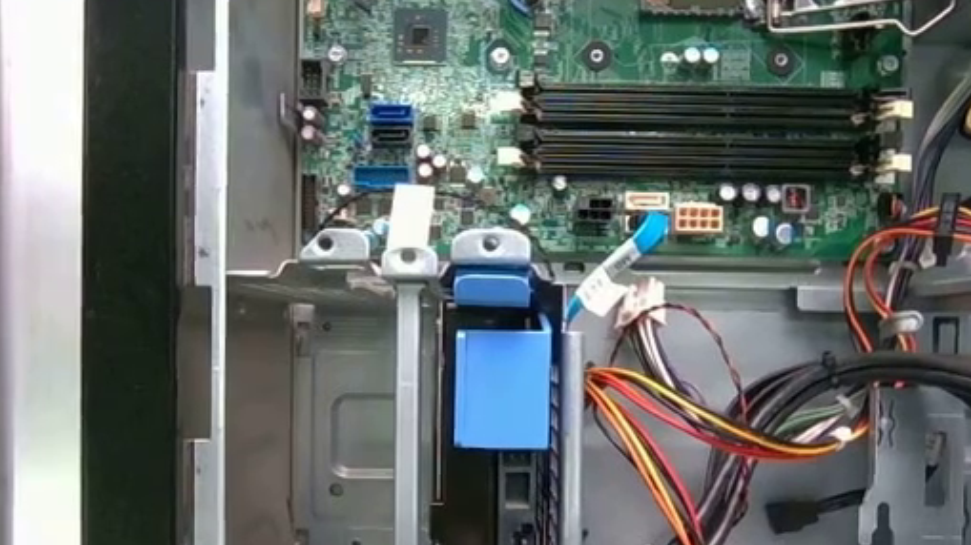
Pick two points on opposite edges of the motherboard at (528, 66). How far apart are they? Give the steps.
Real size: about 24.4 cm
Opposite edges: (302, 65), (899, 70)
Apparent size = sqrt((899 - 302)^2 + (70 - 65)^2) = 597 px
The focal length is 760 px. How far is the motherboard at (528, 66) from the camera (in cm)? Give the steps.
Distance from the camera = focal length * real size / apparent size = 760 * 24.4 / 597 = 31.1 cm
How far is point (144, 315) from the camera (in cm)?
15.2
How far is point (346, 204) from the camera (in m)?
0.281
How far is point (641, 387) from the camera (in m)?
0.264
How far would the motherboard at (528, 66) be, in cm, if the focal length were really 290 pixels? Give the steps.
Distance from the camera = focal length * real size / apparent size = 290 * 24.4 / 597 = 11.9 cm
